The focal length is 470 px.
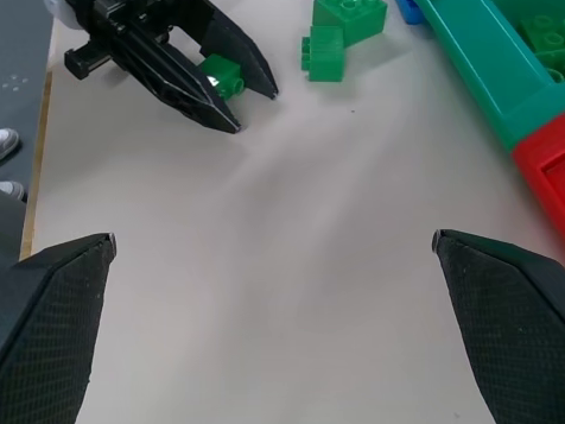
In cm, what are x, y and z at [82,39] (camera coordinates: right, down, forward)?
(-12.4, -10.7, 28.2)

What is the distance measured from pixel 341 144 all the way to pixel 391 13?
0.120 metres

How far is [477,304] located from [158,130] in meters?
0.209

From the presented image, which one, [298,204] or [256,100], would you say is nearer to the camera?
[298,204]

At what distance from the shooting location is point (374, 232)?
220mm

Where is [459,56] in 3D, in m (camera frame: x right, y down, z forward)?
(0.089, -0.079, 0.242)

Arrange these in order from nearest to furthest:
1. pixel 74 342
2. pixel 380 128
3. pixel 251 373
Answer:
pixel 74 342 < pixel 251 373 < pixel 380 128

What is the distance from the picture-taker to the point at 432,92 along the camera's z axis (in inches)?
10.71

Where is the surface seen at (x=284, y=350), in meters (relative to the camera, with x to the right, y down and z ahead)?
(0.001, 0.056, 0.190)

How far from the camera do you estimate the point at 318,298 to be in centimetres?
20.3

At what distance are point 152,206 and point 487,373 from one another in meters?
0.182

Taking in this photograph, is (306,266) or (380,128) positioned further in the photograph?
(380,128)

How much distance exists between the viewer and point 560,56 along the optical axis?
0.247 metres

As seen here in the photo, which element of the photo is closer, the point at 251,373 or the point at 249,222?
the point at 251,373

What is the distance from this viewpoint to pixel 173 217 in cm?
22.8

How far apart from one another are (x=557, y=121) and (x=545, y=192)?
0.029 m

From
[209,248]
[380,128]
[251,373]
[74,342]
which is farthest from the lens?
[380,128]

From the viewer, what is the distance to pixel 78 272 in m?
0.080

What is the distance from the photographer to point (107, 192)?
0.774ft

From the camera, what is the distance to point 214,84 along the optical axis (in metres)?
0.248

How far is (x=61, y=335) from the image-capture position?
71 mm

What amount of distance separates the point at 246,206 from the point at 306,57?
102 millimetres

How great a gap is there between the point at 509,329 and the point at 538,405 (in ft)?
0.039
